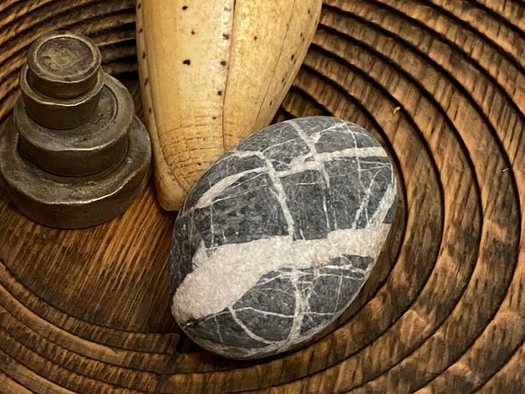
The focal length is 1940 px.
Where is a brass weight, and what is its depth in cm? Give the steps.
Pixel: (72, 137)
Opposite edges: (61, 32), (81, 226)
Span in pixels = sqrt((81 - 61)**2 + (226 - 32)**2) = 195 px
True span ~ 4.3 cm
Depth = focal length * true span / span in pixels = 1940 * 4.3 / 195 = 42.8 cm
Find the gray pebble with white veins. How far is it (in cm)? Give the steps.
Pixel: (279, 236)
Opposite edges: (196, 341), (364, 129)
Span in pixels = sqrt((364 - 196)**2 + (341 - 129)**2) = 270 px
True span ~ 5.6 cm
Depth = focal length * true span / span in pixels = 1940 * 5.6 / 270 = 40.2 cm
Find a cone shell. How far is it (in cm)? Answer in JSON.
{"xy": [218, 45], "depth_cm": 44.2}
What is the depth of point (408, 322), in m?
0.414
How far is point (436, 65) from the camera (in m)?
0.462
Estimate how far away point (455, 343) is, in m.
0.407
